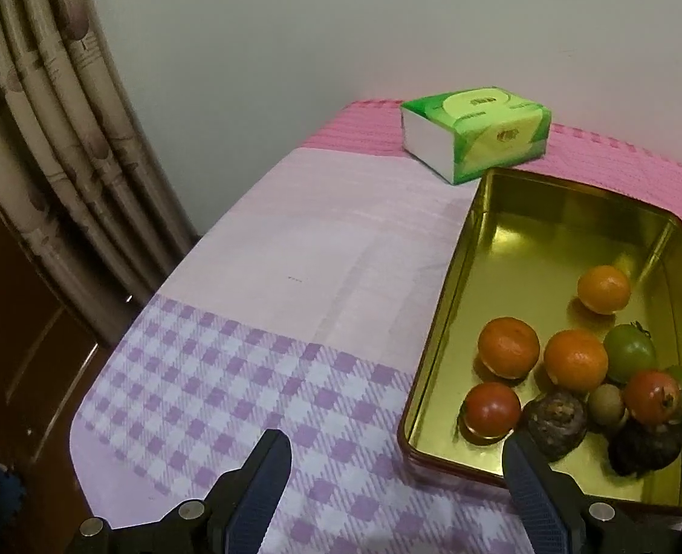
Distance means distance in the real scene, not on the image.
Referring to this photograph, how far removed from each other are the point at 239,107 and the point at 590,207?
65.1 centimetres

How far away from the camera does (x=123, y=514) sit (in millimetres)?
185

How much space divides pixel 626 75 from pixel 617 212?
0.247 m

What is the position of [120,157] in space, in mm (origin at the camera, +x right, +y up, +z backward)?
(-600, 340, -846)

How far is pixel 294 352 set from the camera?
0.804ft

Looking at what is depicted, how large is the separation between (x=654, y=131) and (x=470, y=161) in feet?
0.951

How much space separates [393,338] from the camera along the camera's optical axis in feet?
0.776

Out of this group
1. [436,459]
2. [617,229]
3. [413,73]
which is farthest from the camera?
[413,73]

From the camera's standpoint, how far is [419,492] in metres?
0.168

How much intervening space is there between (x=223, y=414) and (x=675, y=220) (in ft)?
1.212

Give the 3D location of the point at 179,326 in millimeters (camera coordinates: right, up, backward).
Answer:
(-135, -37, -286)

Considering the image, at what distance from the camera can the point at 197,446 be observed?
212mm

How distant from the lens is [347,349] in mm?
238

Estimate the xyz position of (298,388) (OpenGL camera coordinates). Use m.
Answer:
(-0.027, -0.069, -0.225)

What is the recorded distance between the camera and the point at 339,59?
51.2 cm

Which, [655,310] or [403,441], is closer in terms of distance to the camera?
[403,441]

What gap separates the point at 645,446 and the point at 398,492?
0.137 metres

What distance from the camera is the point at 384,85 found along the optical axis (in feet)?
1.686

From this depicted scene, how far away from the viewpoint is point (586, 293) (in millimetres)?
210

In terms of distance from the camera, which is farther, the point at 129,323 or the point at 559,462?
the point at 129,323

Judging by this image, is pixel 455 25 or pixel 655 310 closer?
pixel 655 310

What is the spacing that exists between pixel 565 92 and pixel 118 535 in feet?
1.815

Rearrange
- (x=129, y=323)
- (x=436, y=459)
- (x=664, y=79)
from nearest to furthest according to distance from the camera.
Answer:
(x=436, y=459) < (x=664, y=79) < (x=129, y=323)
